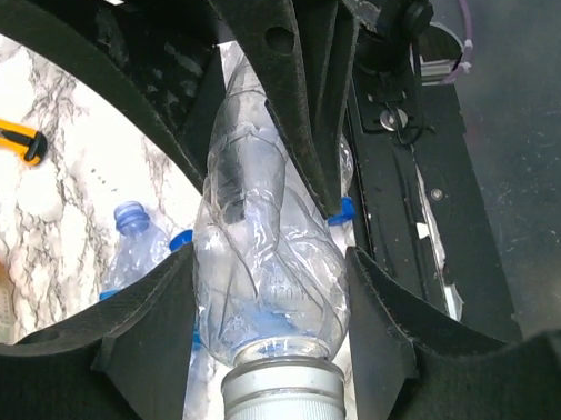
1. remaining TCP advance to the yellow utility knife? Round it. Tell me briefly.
27 cm or so.
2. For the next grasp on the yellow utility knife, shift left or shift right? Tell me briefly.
Left, as far as I can tell.
